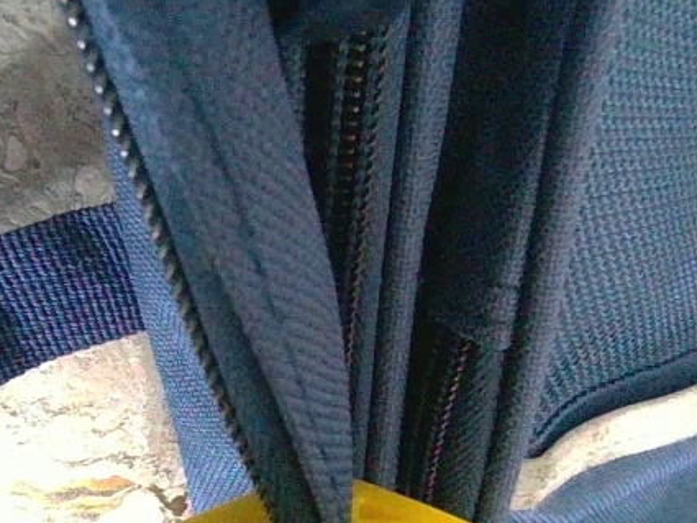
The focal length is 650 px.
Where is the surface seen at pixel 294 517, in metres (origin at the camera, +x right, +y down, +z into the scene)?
(-0.006, 0.027, 0.066)

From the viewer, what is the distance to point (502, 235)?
0.329 ft

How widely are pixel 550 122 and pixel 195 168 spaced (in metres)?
0.059

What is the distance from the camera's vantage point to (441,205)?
0.106 metres

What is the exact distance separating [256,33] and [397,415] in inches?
2.74

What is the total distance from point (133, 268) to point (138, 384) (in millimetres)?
28

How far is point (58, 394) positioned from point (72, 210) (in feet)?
0.118

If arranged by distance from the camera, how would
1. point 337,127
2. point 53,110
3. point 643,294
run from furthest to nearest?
point 643,294
point 53,110
point 337,127

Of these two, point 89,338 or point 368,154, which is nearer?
point 368,154

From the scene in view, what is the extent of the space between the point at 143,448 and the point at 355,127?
90 mm

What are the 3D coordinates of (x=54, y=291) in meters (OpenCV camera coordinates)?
(-0.052, 0.005, 0.112)

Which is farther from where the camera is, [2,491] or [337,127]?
[2,491]

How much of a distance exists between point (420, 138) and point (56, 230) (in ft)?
0.214

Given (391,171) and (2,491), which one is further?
(2,491)

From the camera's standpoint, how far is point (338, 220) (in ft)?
0.292

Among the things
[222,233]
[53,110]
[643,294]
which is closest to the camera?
[222,233]

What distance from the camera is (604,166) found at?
11.5 centimetres

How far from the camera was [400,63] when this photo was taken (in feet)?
0.278

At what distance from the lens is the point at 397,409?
10.9 cm

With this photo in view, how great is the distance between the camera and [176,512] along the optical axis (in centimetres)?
14.6

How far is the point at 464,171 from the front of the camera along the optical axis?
4.05 inches

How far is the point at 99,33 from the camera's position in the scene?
4.8 cm

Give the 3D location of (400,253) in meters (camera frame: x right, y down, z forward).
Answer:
(0.008, -0.001, 0.096)
